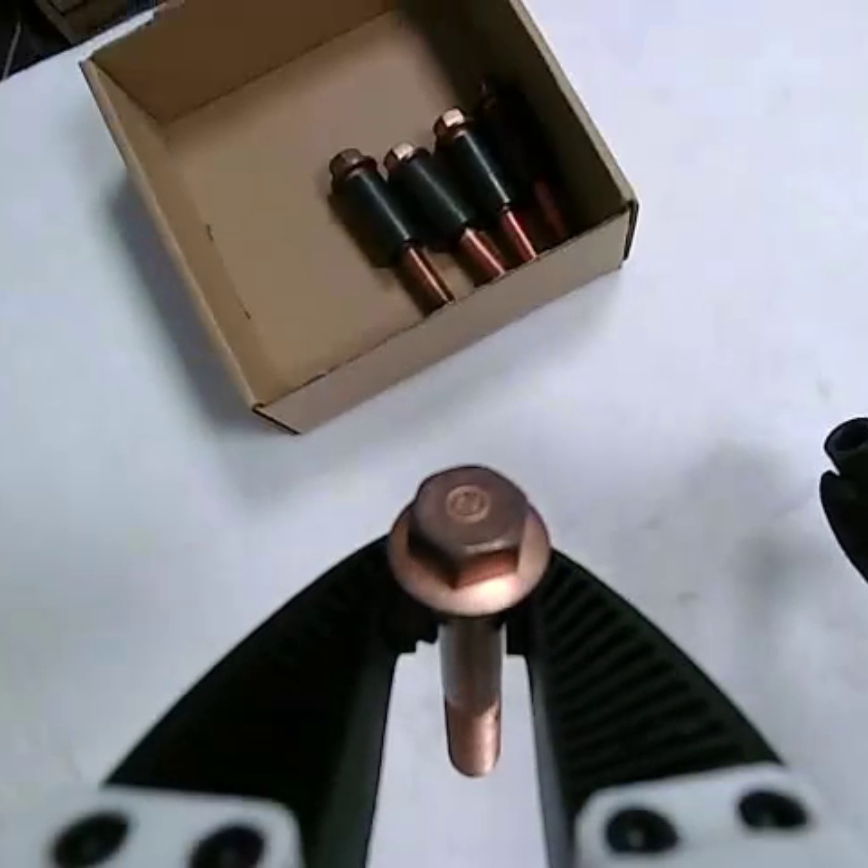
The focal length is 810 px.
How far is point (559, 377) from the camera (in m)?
0.32
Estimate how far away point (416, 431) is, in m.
0.32
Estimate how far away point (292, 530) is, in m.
0.31
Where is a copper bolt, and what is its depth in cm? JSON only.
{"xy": [469, 541], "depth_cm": 11.3}
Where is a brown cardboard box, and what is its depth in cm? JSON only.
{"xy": [232, 98], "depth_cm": 34.6}
